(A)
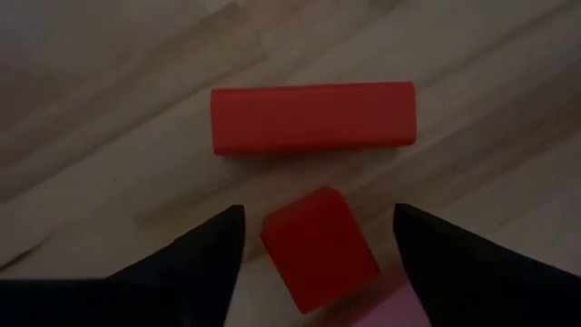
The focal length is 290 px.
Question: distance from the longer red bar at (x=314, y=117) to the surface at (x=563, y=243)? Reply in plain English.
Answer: distance from the longer red bar at (x=314, y=117) to the surface at (x=563, y=243) is roughly 13 cm

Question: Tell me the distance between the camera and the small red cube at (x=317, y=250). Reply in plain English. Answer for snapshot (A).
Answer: The small red cube at (x=317, y=250) appears at a camera distance of 10 cm.

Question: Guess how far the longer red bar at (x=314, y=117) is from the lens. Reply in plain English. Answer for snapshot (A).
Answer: From the lens, the longer red bar at (x=314, y=117) is about 11 cm away.

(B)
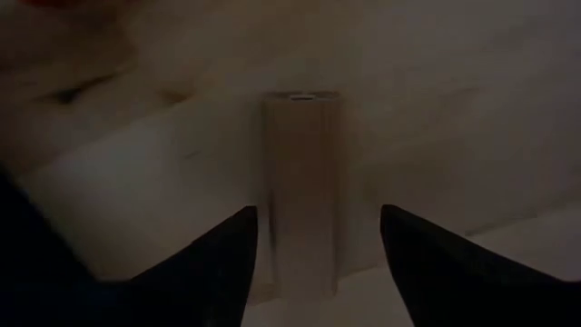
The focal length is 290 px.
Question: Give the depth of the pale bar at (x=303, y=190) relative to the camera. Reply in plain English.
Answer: The camera sees the pale bar at (x=303, y=190) at a depth of 11 cm.

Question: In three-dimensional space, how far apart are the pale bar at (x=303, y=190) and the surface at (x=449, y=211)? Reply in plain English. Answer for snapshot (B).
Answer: In the real scene, the pale bar at (x=303, y=190) and the surface at (x=449, y=211) are separated by 7 cm, point to point.

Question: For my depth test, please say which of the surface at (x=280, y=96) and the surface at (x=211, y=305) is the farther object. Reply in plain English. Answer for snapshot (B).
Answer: Between the surface at (x=280, y=96) and the surface at (x=211, y=305), the object deeper in the scene is the surface at (x=280, y=96).

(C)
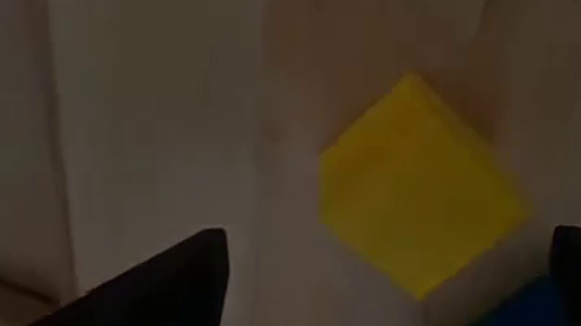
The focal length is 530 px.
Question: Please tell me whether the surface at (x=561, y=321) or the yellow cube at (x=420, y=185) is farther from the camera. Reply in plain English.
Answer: In terms of distance to the camera, between the surface at (x=561, y=321) and the yellow cube at (x=420, y=185) the larger belongs to the surface at (x=561, y=321).

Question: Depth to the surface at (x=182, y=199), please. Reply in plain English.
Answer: In camera coordinates, the surface at (x=182, y=199) has a depth of 14 cm.

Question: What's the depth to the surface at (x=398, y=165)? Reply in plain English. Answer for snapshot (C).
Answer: The picture puts the surface at (x=398, y=165) at a depth of 10 cm.

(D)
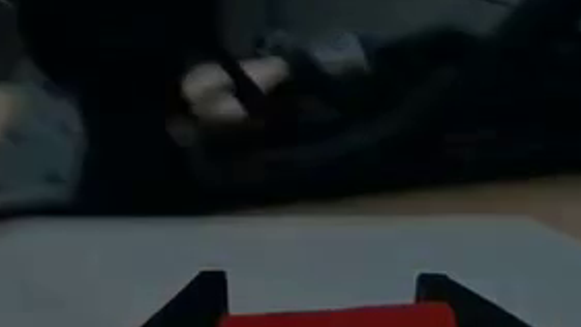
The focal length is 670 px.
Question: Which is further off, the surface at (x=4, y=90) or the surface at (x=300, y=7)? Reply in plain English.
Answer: Given the surface at (x=4, y=90) and the surface at (x=300, y=7), the farther one from the lens is the surface at (x=300, y=7).

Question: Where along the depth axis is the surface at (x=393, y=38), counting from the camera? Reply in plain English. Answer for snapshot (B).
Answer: Seen from the camera, the surface at (x=393, y=38) lies at a depth of 10 cm.

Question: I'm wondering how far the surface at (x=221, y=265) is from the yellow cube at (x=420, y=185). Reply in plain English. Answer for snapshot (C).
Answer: The 3D distance between the yellow cube at (x=420, y=185) and the surface at (x=221, y=265) comes to 4 cm.

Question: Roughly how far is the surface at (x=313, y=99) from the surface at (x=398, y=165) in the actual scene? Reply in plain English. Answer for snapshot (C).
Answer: The Euclidean distance from the surface at (x=313, y=99) to the surface at (x=398, y=165) measures 4 cm.

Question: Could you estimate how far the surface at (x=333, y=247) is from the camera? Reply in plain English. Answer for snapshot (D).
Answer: The surface at (x=333, y=247) is at a depth of 21 cm.

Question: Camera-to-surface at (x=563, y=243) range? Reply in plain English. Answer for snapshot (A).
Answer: The camera depth at the surface at (x=563, y=243) is 13 cm.

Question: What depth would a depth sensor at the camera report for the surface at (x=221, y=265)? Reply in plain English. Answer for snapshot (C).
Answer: The surface at (x=221, y=265) sits 10 cm from the camera.

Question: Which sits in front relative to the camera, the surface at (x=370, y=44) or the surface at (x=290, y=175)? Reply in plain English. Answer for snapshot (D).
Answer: Of the surface at (x=370, y=44) and the surface at (x=290, y=175), nearest the camera position is the surface at (x=290, y=175).

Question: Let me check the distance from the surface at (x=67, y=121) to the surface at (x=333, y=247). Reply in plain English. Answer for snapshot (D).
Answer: The 3D distance between the surface at (x=67, y=121) and the surface at (x=333, y=247) comes to 24 cm.

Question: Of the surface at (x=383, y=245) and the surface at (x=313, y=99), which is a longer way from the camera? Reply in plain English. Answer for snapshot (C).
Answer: Comparing how far the surface at (x=383, y=245) and the surface at (x=313, y=99) are from the camera, the farther is the surface at (x=313, y=99).

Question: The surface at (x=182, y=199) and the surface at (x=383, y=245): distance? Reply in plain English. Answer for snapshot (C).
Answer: The distance separating the surface at (x=182, y=199) and the surface at (x=383, y=245) is roughly 6 cm.

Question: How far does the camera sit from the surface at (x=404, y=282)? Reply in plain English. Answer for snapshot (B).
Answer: The distance between the lens and the surface at (x=404, y=282) is 9 cm.

